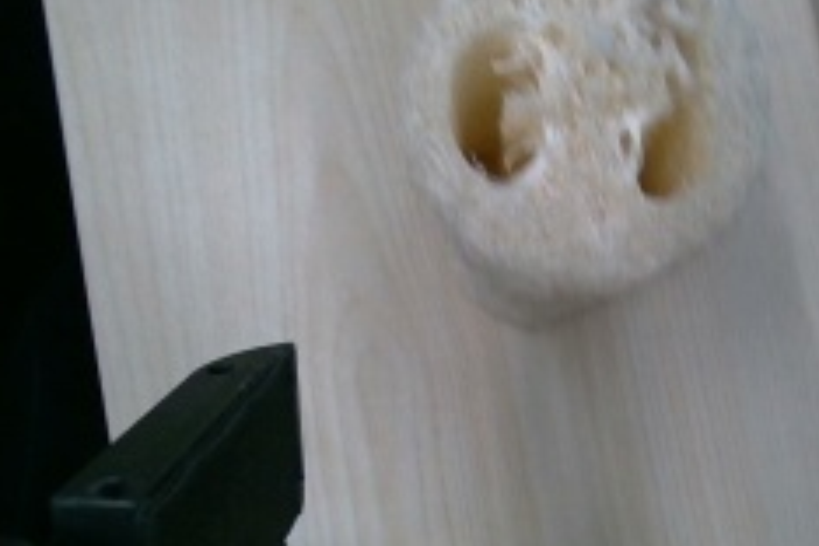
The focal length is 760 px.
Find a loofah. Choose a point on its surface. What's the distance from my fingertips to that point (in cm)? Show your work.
Where the fingertips would meet: at (573, 373), depth: about 11.2 cm
Loofah: at (589, 99), depth: about 12.5 cm
Ahead = object depth - fingertip depth = 12.5 - 11.2 = 1.3 cm
Right of the fingertips: about 0.4 cm
Down from the fingertips: about -4.4 cm
Straight-line distance = sqrt(ahead^2 + right^2 + down^2) = sqrt(1.3^2 + 0.4^2 + (-4.4)^2) = 4.6 cm
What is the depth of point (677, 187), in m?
0.127
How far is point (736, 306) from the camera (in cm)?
20.1
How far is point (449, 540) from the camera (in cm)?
19.7
